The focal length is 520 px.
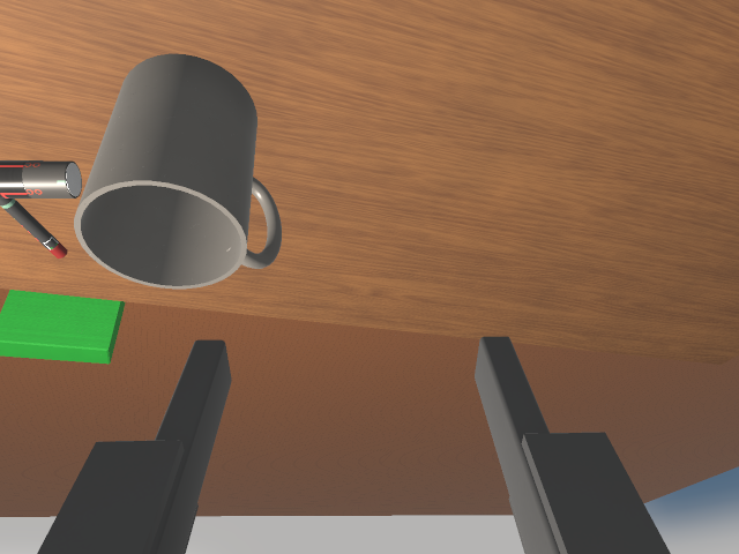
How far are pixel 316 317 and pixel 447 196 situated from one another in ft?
0.678

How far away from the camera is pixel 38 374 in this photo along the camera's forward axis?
2268mm

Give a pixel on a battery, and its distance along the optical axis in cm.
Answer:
[39, 179], 35.4 cm

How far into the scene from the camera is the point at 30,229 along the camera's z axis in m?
0.407

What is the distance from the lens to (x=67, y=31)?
11.79 inches

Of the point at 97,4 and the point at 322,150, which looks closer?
the point at 97,4

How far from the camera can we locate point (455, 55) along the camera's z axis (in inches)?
12.97

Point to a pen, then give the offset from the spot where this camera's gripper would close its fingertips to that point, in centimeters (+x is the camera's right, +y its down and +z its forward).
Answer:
[34,226], offset (-25.6, -6.5, 24.3)

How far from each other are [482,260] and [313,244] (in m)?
0.161

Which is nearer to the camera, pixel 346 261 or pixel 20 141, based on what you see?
pixel 20 141

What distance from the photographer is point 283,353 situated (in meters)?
2.286

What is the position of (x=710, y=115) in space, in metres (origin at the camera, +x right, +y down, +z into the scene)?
(0.249, -0.118, 0.382)

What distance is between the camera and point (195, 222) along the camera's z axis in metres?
0.346

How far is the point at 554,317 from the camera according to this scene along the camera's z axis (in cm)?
59.4

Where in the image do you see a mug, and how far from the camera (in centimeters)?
(187, 150), 26.8 centimeters

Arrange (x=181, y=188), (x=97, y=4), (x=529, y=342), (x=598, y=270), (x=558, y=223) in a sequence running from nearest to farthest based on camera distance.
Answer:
1. (x=181, y=188)
2. (x=97, y=4)
3. (x=558, y=223)
4. (x=598, y=270)
5. (x=529, y=342)

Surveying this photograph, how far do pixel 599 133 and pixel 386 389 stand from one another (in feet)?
7.766

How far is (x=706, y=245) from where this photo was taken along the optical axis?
507 mm

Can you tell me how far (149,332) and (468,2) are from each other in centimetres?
203.5

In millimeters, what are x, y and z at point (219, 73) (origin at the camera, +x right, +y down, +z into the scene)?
(-91, -124, 319)
